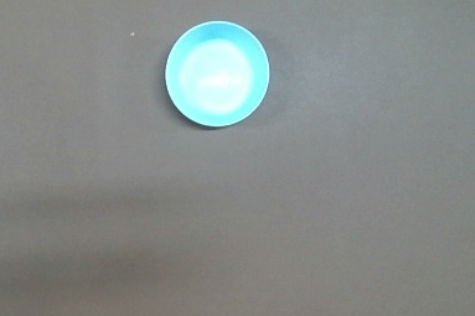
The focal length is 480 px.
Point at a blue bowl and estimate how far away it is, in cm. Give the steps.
Position in the image: (218, 63)
Endpoints: (217, 21), (217, 127)
Size in pixels = 127 - 21 = 106 px
Actual size ≈ 12.5 cm
Depth = focal length × actual size / size in pixels = 480 × 12.5 / 106 = 56.6 cm
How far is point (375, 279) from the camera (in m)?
0.61
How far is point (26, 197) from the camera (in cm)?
62.4
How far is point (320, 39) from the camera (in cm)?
58.3
